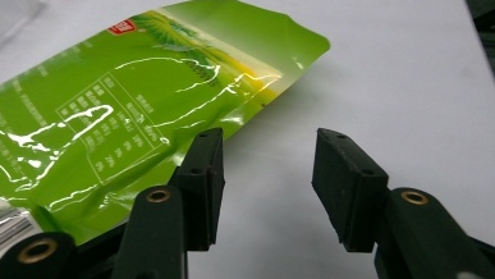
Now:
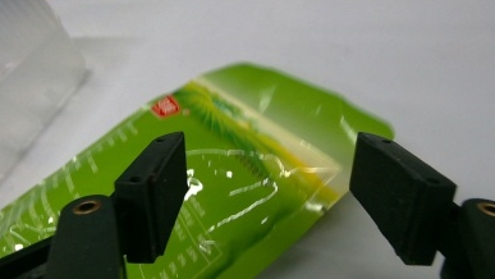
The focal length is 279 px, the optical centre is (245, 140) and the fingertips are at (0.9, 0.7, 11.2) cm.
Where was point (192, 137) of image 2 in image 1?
[145, 48]
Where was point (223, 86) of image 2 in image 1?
[182, 15]
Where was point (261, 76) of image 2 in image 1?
[218, 6]
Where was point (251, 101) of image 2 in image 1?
[207, 25]
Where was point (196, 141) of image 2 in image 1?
[149, 51]
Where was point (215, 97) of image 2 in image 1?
[173, 23]
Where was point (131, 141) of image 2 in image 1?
[84, 51]
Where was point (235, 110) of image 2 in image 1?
[191, 33]
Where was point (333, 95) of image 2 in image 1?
[279, 15]
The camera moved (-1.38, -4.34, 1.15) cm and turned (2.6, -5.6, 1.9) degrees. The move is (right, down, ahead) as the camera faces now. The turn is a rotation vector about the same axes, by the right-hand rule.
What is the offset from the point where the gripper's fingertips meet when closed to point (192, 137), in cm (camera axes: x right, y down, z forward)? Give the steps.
Same point in image 1: (145, 48)
Lens distortion: small
Without the rotation = (145, 48) rotated by (-2.6, 5.6, -1.9) degrees = (173, 67)
Parallax in y = 67 - 137 = -70 px
Pixels from centre = 67 - 140 = -73 px
Depth = (focal length * move down - pixels from centre * move ahead) / parallax = (279 * (-4.34) - (-73) * 1.15) / (-70) = (-1210.86 - (-83.95)) / (-70) = -1126.91 / (-70) = 16.1 cm
Right of the camera = (x - centre x) * depth / focal length = (192 - 245) * 16.1 / 279 = -3.1 cm
Down from the camera = (y - centre y) * depth / focal length = (137 - 140) * 16.1 / 279 = -0.2 cm
From the fingertips = (right, down, depth) - fingertips = (-3.1, -0.2, 16.1) - (0.9, 0.7, 11.2) = (-4.0, -0.9, 4.9) cm
Is that point where the fingertips would close? no
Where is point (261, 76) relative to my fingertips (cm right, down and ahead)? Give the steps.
Same point in image 1: (218, 6)
Lens distortion: small
Without the rotation = (218, 6) rotated by (-2.6, 5.6, -1.9) degrees = (242, 22)
Parallax in y = 22 - 76 = -54 px
Pixels from centre = 22 - 140 = -118 px
Depth = (focal length * move down - pixels from centre * move ahead) / parallax = (279 * (-4.34) - (-118) * 1.15) / (-54) = (-1210.86 - (-135.7)) / (-54) = -1075.16 / (-54) = 19.9 cm
Right of the camera = (x - centre x) * depth / focal length = (261 - 245) * 19.9 / 279 = 1.1 cm
Down from the camera = (y - centre y) * depth / focal length = (76 - 140) * 19.9 / 279 = -4.6 cm
From the fingertips = (right, down, depth) - fingertips = (1.1, -4.6, 19.9) - (0.9, 0.7, 11.2) = (0.2, -5.3, 8.7) cm
Is that point where the fingertips would close? no
